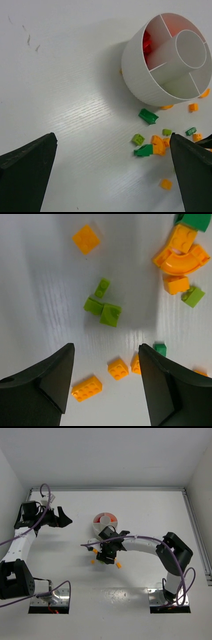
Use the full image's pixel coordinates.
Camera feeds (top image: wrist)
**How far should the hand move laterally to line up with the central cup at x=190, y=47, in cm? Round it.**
12 cm right

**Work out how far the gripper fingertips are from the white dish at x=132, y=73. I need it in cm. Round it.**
19 cm

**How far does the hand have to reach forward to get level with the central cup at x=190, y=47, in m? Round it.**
0.21 m

